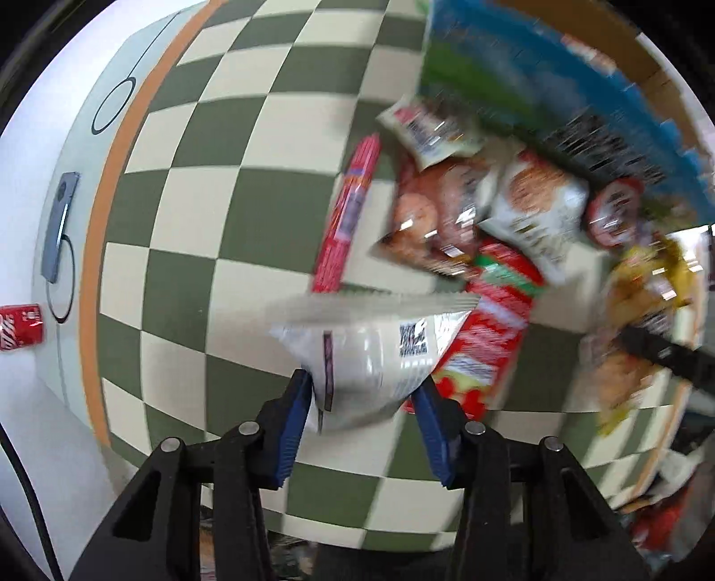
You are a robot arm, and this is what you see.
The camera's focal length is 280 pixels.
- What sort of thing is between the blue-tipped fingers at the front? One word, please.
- Packet
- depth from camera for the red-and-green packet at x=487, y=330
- roughly 17.9 centimetres
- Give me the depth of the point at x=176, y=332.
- roughly 18.6 centimetres
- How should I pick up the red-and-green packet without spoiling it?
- Grip it gently and avoid squeezing hard, so that you don't crush the contents or split the wrapper.
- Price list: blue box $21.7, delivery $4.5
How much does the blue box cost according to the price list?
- It costs $21.7
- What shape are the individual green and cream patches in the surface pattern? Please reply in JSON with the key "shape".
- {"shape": "square"}
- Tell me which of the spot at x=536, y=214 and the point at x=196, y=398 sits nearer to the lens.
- the spot at x=536, y=214
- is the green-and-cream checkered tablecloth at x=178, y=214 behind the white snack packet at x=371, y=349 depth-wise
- yes
